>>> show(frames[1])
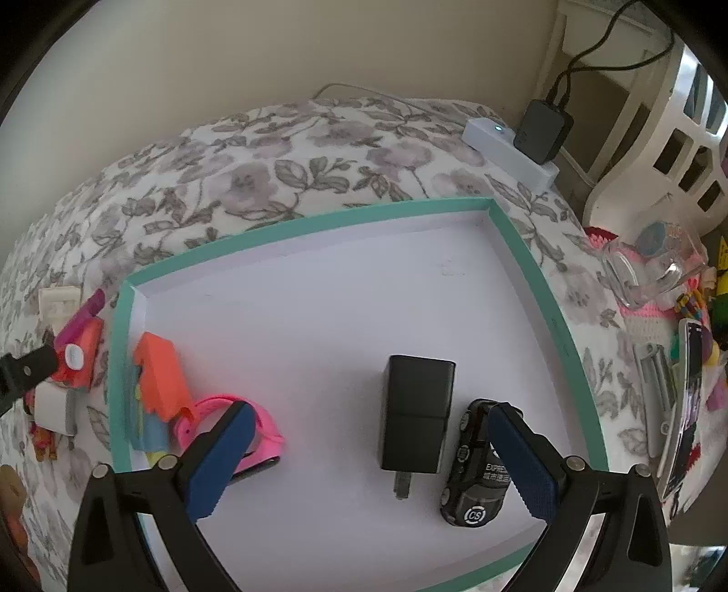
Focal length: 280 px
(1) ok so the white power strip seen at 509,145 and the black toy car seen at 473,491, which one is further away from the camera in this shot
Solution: The white power strip
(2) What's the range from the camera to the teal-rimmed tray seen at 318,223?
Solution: About 17.4 cm
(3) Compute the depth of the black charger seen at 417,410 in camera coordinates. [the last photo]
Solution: About 11.2 cm
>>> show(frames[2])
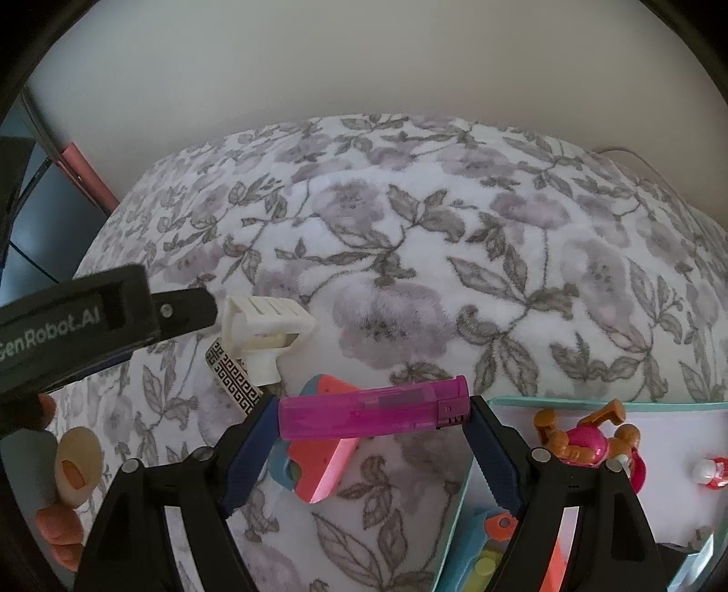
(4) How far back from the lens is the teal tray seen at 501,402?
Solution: About 11.9 cm
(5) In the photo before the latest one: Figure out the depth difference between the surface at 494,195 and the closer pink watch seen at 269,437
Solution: About 10.7 cm
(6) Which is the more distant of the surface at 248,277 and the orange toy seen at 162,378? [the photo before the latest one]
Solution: The surface at 248,277
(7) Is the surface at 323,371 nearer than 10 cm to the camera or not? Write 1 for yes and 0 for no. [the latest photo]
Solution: 0
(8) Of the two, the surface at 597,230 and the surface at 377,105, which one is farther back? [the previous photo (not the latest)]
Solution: The surface at 377,105
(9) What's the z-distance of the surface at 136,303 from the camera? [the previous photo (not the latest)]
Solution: About 16.2 cm
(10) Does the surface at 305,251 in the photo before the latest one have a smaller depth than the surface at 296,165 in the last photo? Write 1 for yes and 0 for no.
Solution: 1
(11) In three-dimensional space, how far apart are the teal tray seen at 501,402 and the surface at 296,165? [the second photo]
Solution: About 31.1 cm
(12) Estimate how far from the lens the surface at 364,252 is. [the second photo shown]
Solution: About 20.4 cm
